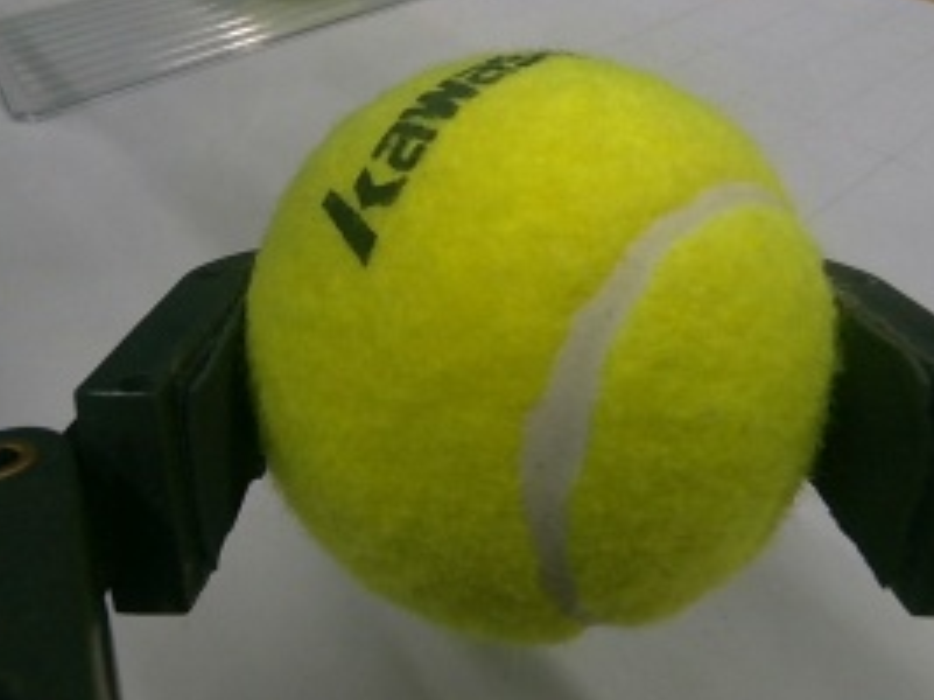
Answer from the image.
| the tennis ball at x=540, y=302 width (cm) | 5.0 |
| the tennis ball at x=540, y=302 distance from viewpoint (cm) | 5.3 |
